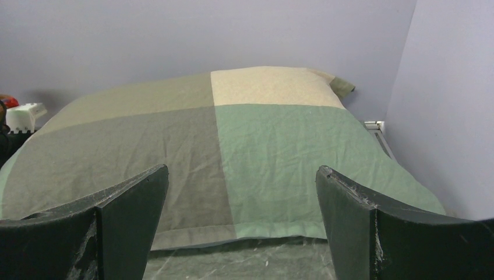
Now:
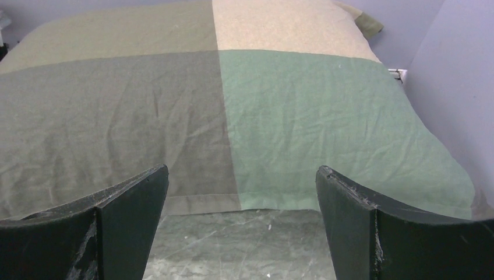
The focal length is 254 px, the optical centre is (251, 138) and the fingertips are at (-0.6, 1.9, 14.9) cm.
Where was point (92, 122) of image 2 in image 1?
[113, 164]
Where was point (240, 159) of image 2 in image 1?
[233, 190]
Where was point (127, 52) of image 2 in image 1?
[144, 111]
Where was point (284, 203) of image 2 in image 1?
[275, 231]
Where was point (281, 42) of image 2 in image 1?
[263, 98]
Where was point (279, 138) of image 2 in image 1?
[265, 170]
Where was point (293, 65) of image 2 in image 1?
[273, 113]
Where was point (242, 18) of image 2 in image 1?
[233, 83]
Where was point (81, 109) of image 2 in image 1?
[105, 155]
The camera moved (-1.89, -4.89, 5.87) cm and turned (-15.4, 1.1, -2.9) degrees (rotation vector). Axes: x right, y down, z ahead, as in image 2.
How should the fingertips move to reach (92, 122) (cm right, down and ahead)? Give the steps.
Same point in image 1: (113, 164)
Lens distortion: small
Without the rotation = (113, 164) rotated by (15.4, -1.1, 2.9) degrees = (105, 88)
Disparity in y = 88 - 122 = -34 px
Pixels from centre = 88 - 138 = -50 px
Depth = (focal length · move down - pixels from centre · move ahead) / disparity = (254 · (-4.89) - (-50) · 5.87) / (-34) = (-1242.06 - (-293.5)) / (-34) = -948.56 / (-34) = 27.9 cm
Right of the camera ≈ -17.7 cm
Down from the camera ≈ -1.8 cm
From the fingertips = (right, down, depth) - fingertips = (-17.7, -1.8, 27.9) - (-0.6, 1.9, 14.9) = (-17.1, -3.7, 13.0) cm
Would closing now pinch that exact spot? no
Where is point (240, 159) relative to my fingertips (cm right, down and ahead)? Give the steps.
Same point in image 1: (233, 190)
Lens distortion: small
Without the rotation = (233, 190) rotated by (15.4, -1.1, 2.9) degrees = (228, 120)
Disparity in y = 120 - 159 = -39 px
Pixels from centre = 120 - 138 = -18 px
Depth = (focal length · move down - pixels from centre · move ahead) / disparity = (254 · (-4.89) - (-18) · 5.87) / (-39) = (-1242.06 - (-105.66)) / (-39) = -1136.4 / (-39) = 29.1 cm
Right of the camera = (x - centre x) · depth / focal length = (240 - 251) · 29.1 / 254 = -1.3 cm
Down from the camera = (y - centre y) · depth / focal length = (159 - 138) · 29.1 / 254 = 2.4 cm
From the fingertips = (right, down, depth) - fingertips = (-1.3, 2.4, 29.1) - (-0.6, 1.9, 14.9) = (-0.7, 0.5, 14.2) cm
Would closing now pinch that exact spot? no
